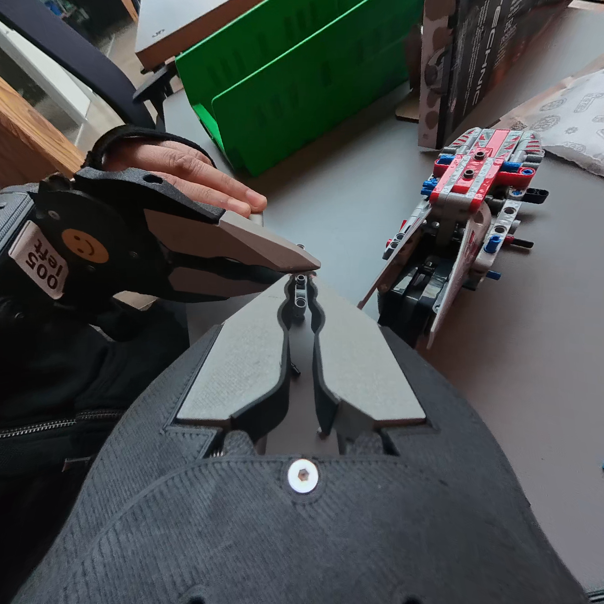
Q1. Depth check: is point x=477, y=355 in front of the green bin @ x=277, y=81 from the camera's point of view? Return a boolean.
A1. true

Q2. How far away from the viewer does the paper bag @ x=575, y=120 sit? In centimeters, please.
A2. About 22.2 centimeters from the camera.

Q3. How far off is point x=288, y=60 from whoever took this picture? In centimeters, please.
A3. Point x=288, y=60 sits about 26.6 centimeters away.

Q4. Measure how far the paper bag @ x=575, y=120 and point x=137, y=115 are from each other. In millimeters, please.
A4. 1338 millimeters

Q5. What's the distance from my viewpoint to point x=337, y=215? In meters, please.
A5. Looks like 0.277 meters.

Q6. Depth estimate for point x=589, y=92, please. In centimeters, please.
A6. That's 22.8 centimeters.

